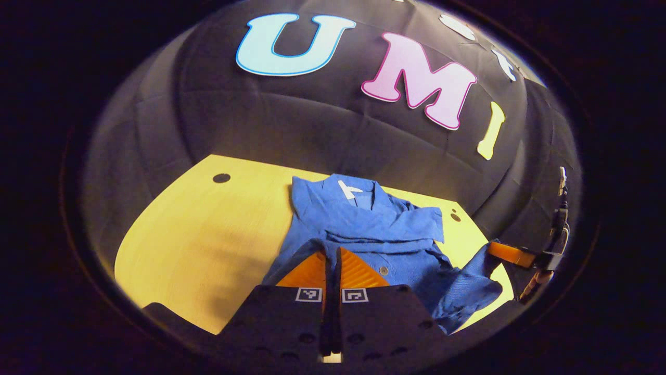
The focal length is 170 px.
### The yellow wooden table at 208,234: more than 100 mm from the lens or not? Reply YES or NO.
YES.

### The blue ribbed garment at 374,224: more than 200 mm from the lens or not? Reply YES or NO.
YES.

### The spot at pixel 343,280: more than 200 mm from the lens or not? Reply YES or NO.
NO.

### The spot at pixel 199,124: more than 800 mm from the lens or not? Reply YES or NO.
NO.

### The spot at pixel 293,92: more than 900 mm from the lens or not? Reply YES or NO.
NO.

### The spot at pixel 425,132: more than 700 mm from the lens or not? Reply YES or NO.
NO.

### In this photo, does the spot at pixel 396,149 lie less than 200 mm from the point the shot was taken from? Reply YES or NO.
NO.

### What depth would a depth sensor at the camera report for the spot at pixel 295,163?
541 mm.

